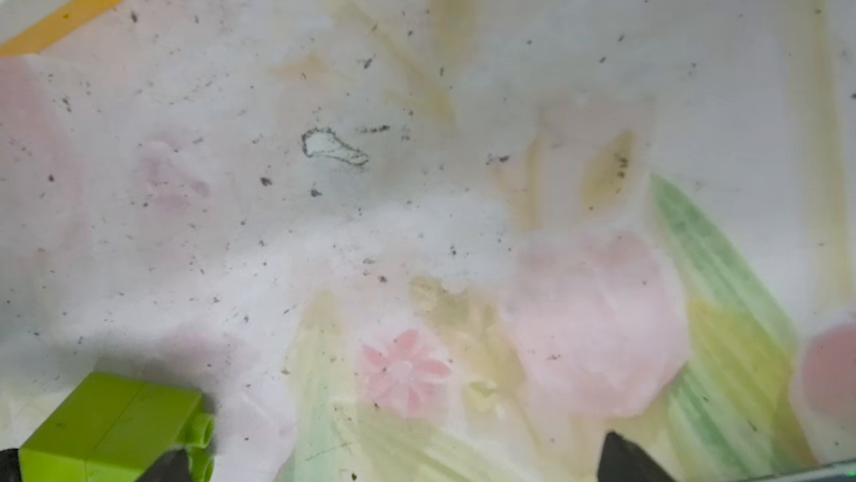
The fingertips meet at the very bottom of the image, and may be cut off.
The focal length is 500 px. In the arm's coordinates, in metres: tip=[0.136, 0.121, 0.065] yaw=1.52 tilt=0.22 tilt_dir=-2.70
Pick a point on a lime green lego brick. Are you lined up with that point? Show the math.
Lime green lego brick: pixel (56, 451)
Spot straight below the gripper: (418, 317)
Error right in the picture ≈ -0.100 m
Error up in the picture ≈ -0.030 m
Picture right, in the arm's axes = (cos(yaw), sin(yaw)) = (cos(1.52), sin(1.52)) = (0.051, 0.999)
Picture up, in the arm's axes = (-sin(yaw), cos(yaw)) = (-0.999, 0.051)
Move = error right · picture right + error up · picture up = -0.100 · (0.051, 0.999) + (-0.030) · (-0.999, 0.051) = (0.025, -0.101) m
Goal = tip + move = (0.136, 0.121) + (0.025, -0.101) = (0.161, 0.020) m
Length of the move = √(0.025² + (-0.101)²) = 0.104 m
Lined up (within 0.02 m)? 0.104 ≥ 0.02, so no
